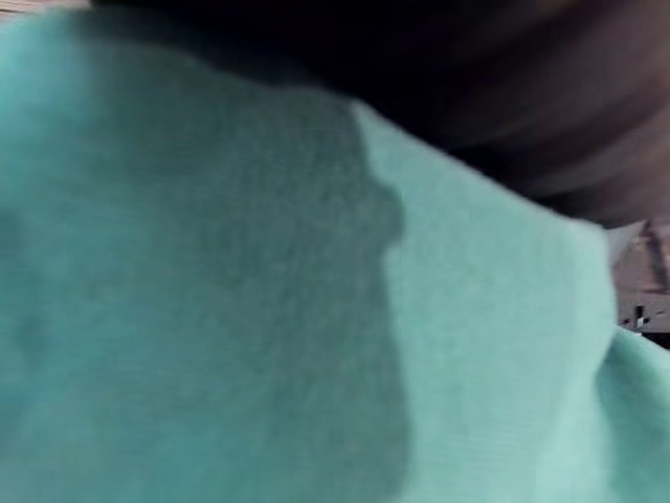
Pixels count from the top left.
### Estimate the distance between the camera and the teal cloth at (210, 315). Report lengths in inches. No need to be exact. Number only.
2

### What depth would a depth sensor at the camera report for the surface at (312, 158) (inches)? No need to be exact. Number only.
2

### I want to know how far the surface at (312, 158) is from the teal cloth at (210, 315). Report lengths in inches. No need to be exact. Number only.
1

